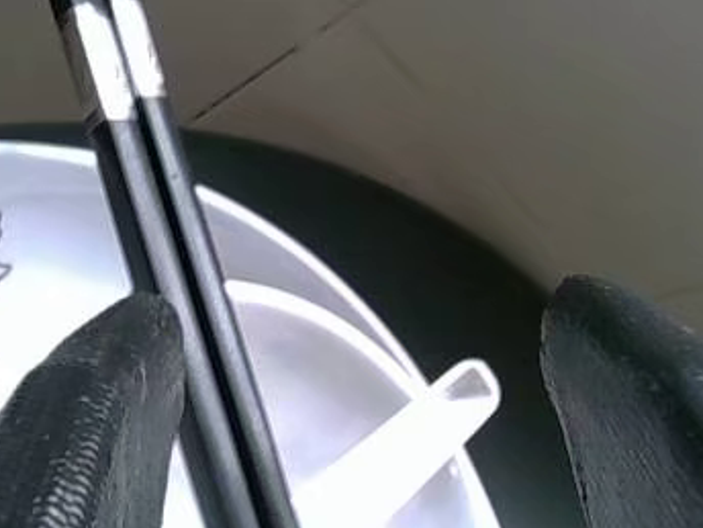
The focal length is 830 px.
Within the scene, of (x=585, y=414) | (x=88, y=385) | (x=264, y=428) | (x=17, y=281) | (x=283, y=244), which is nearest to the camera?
(x=88, y=385)

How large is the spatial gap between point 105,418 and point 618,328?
0.052 m

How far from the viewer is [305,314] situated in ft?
0.587

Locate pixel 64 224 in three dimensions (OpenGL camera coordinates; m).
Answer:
(-0.057, 0.008, -0.161)

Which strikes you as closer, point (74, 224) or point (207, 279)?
point (207, 279)

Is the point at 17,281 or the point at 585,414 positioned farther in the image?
the point at 17,281

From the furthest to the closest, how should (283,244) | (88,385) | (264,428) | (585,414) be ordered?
(283,244)
(264,428)
(585,414)
(88,385)

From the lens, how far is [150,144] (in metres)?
0.131

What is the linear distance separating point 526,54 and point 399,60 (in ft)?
0.169

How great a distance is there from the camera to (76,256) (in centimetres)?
16.5

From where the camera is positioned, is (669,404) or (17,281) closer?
(669,404)

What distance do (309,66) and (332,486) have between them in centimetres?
23.6

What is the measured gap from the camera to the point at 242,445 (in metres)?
0.126

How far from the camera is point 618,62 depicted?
1.063 feet

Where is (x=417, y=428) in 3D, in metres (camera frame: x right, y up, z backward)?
(0.014, -0.035, -0.177)

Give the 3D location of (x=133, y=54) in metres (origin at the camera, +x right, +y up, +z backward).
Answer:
(-0.035, 0.034, -0.132)

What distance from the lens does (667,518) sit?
0.074m

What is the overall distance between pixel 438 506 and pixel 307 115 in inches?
8.86

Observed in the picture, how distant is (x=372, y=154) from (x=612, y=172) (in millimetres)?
106

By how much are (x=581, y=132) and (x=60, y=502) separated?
32.1 cm

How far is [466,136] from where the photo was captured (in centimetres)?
36.8

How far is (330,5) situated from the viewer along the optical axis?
33.5 centimetres

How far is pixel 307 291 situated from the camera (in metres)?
0.199
